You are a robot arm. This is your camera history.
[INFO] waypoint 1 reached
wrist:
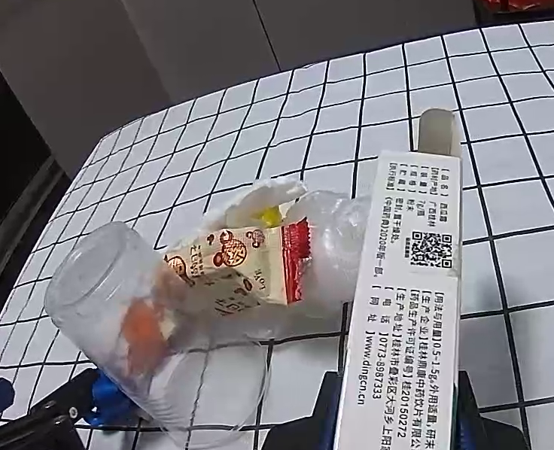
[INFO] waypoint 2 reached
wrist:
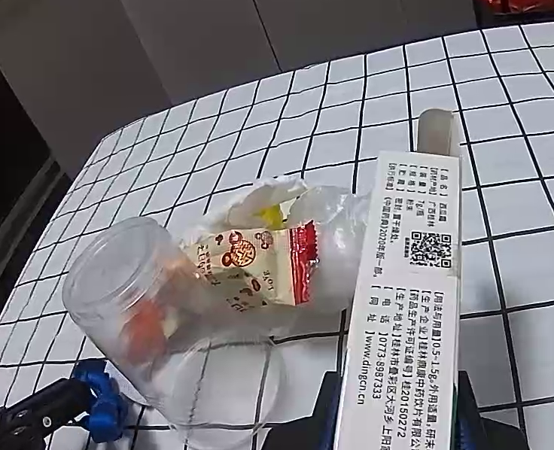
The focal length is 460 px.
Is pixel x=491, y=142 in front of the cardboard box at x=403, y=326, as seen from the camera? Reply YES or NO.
NO
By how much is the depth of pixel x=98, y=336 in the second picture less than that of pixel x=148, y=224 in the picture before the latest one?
21.0 cm
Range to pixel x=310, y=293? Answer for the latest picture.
18.7 cm
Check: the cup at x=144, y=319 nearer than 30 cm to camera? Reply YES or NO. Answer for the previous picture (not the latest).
YES
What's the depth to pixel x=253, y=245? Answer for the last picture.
19.8 cm
